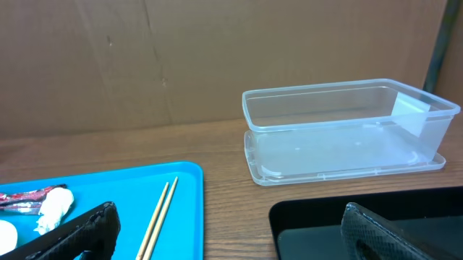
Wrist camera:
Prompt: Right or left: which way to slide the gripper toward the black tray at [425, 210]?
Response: right

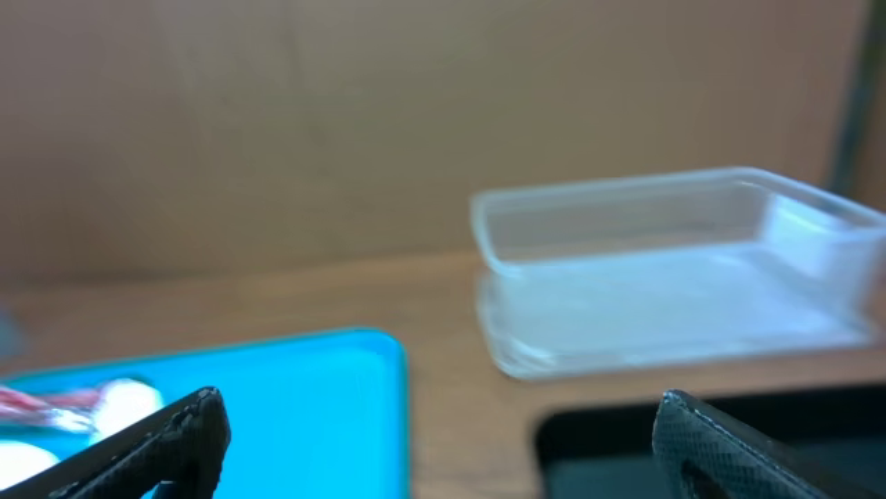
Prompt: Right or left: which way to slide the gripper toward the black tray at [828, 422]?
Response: right

